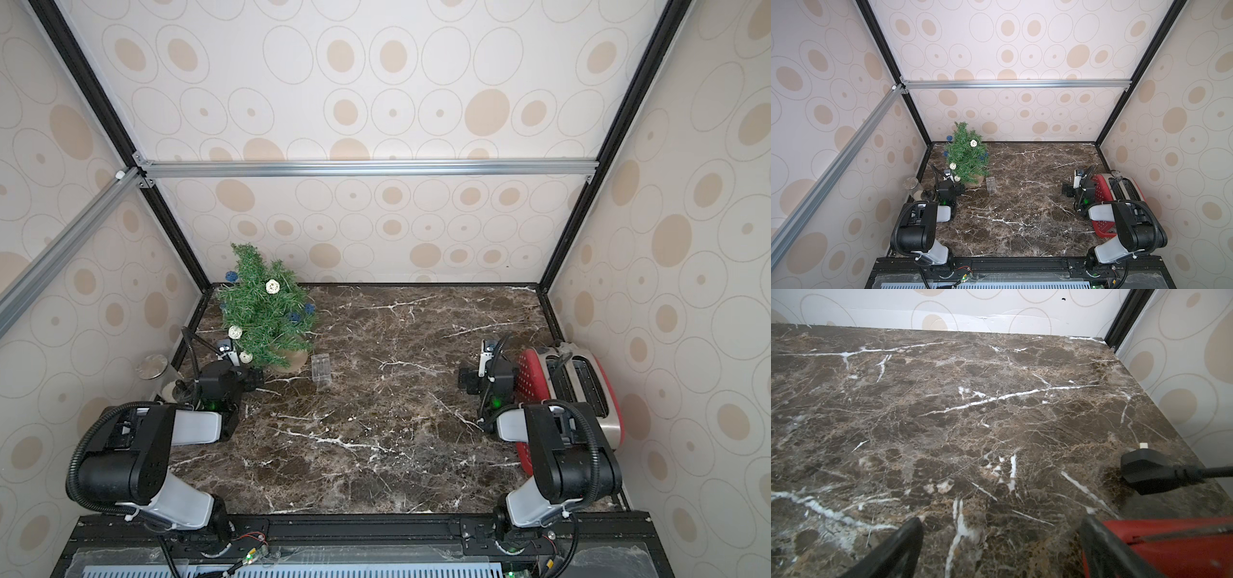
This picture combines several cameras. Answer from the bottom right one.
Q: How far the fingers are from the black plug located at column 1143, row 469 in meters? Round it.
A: 0.15 meters.
